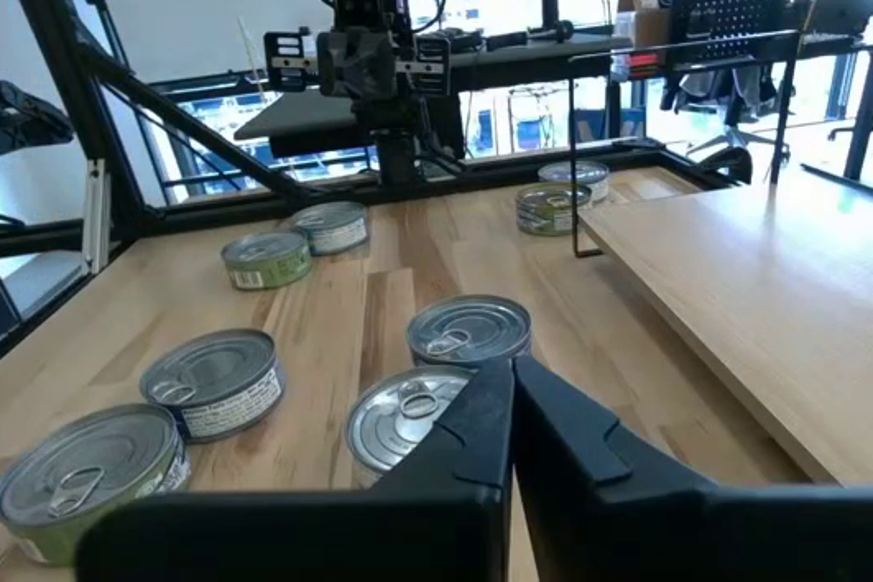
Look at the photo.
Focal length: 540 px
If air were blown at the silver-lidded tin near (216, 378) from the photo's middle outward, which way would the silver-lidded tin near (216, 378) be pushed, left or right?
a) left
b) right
a)

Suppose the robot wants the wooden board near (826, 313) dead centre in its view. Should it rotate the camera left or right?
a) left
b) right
b)

